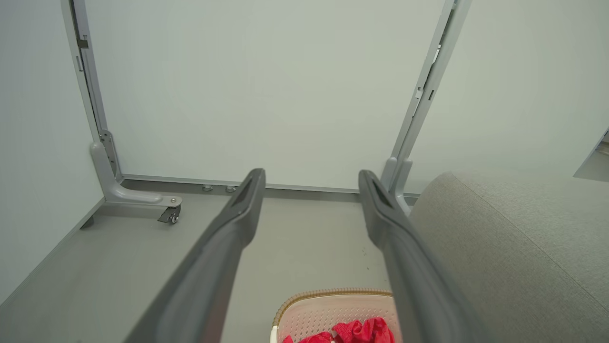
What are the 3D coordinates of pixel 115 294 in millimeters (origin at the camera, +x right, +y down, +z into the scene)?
(-441, 306, 522)

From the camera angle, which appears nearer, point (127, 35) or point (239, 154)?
point (127, 35)

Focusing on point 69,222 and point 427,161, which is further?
point 427,161

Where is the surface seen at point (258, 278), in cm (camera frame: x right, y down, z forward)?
(-12.2, 30.6, 61.8)

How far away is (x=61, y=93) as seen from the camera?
0.477m

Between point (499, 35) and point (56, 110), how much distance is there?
1.211 meters

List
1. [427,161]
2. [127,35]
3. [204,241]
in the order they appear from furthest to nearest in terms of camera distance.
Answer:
[427,161], [127,35], [204,241]

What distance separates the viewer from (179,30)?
0.597 metres

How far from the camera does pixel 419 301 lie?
0.057 metres

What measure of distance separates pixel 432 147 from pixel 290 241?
632 millimetres

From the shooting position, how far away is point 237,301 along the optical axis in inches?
21.93

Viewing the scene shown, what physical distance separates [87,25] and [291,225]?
799 mm

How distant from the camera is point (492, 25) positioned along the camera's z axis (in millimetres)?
692

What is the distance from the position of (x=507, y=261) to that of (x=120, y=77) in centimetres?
101.3

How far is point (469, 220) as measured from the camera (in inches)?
20.47

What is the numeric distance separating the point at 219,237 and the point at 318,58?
696 millimetres

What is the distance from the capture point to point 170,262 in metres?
0.617

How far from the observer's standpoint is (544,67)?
2.551 ft

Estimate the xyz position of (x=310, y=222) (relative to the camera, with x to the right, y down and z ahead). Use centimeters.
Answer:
(2.4, 20.9, 83.6)

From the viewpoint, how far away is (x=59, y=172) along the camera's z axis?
49.7 cm

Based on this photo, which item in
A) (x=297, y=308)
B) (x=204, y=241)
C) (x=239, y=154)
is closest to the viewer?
(x=204, y=241)

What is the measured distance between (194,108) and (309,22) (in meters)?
0.416
